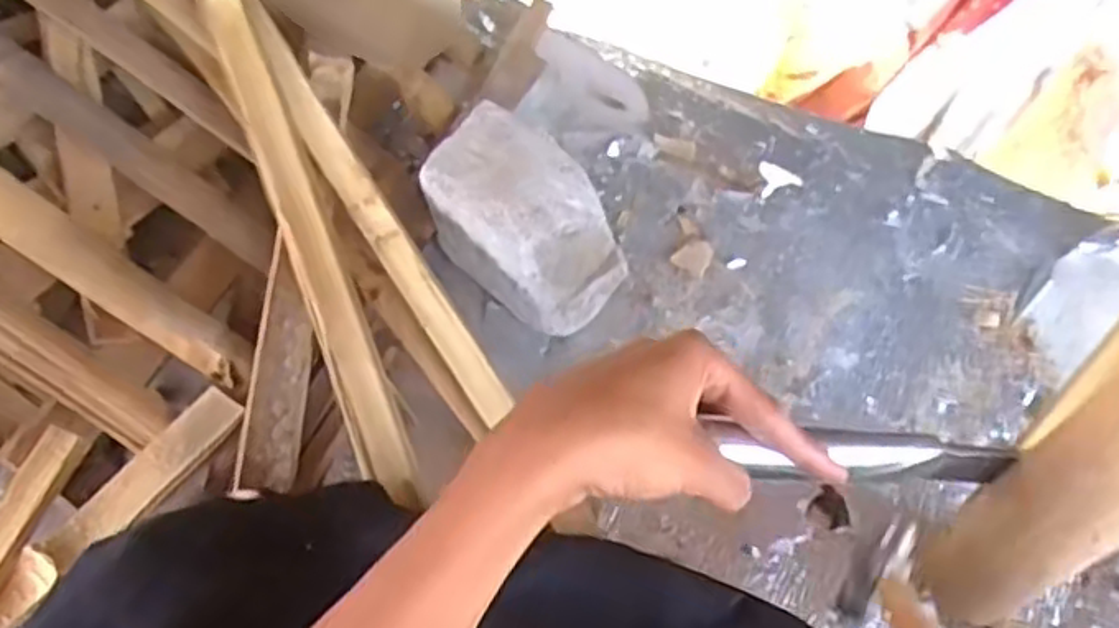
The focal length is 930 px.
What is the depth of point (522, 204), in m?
0.626
